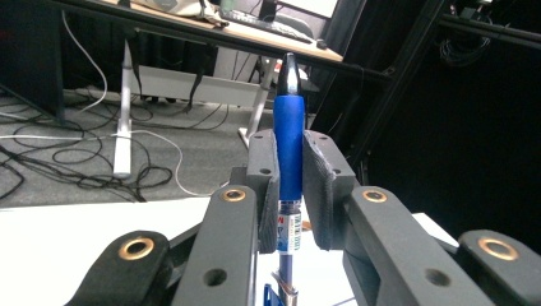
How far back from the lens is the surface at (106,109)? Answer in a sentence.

Along the camera's viewing axis, the surface at (106,109) is 1670 millimetres out.

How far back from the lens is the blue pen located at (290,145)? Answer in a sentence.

Along the camera's viewing axis, the blue pen located at (290,145) is 110 millimetres out.

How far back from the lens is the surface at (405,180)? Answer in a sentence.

Along the camera's viewing axis, the surface at (405,180) is 1165 millimetres out.

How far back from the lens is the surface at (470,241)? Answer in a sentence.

Along the camera's viewing axis, the surface at (470,241) is 61 millimetres out.

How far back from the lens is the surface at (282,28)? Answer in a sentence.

Along the camera's viewing axis, the surface at (282,28) is 1264 millimetres out.

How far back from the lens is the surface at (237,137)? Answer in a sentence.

Along the camera's viewing axis, the surface at (237,137) is 1840 millimetres out.

